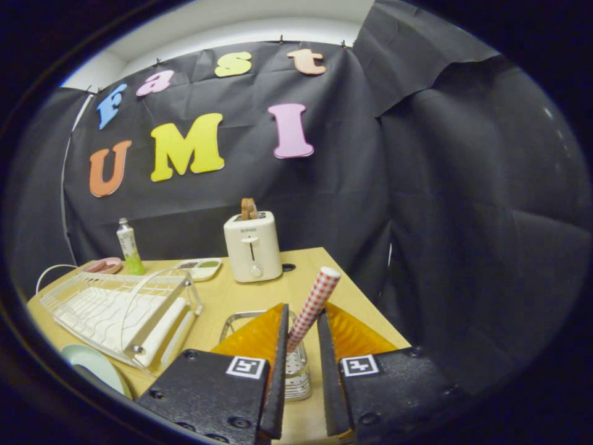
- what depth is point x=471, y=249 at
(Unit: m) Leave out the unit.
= 0.356
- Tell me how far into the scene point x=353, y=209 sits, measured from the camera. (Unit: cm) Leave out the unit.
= 80.5
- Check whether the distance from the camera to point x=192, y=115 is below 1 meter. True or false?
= true
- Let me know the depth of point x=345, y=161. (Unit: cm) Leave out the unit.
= 78.8
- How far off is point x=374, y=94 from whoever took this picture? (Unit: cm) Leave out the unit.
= 70.5
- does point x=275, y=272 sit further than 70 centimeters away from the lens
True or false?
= false
